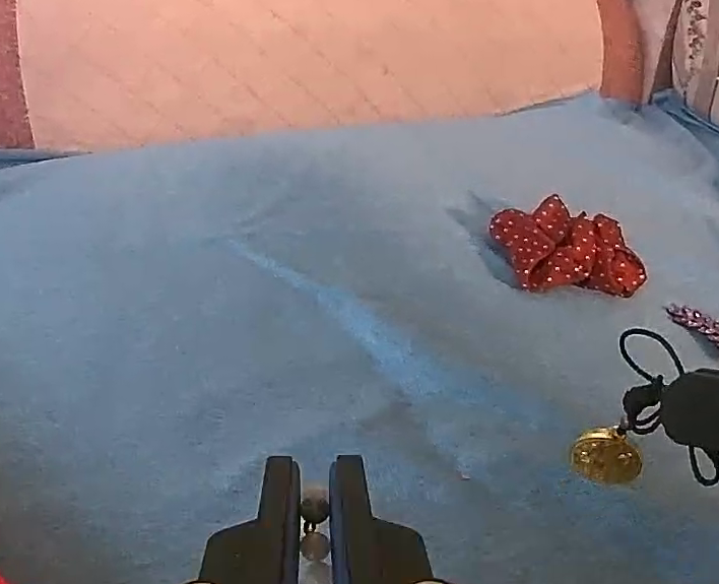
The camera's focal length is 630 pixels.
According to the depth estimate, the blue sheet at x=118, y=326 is 301 mm from the camera.
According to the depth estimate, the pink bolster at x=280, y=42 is 532 mm from the camera.
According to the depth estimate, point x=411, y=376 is 294 mm from the camera.
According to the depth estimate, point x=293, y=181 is 453 mm from the camera.
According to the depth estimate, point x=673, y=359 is 323 mm from the camera.
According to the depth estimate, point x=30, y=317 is 299 mm from the camera.
